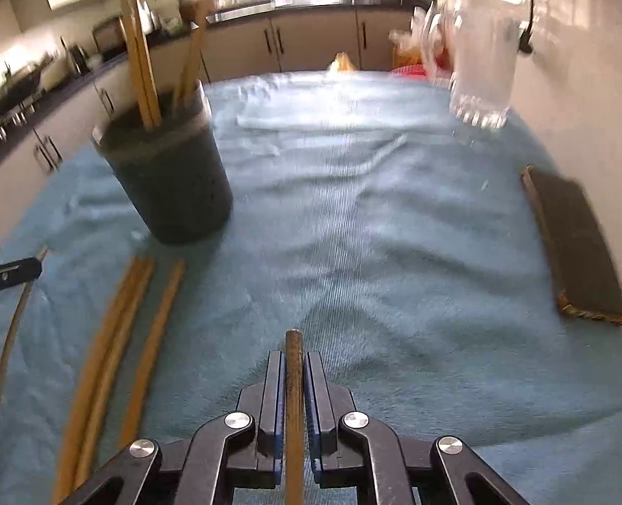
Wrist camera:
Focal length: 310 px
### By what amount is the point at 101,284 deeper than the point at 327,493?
~9.6 cm

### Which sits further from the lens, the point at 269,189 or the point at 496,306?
The point at 269,189

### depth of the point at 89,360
~16.0 cm

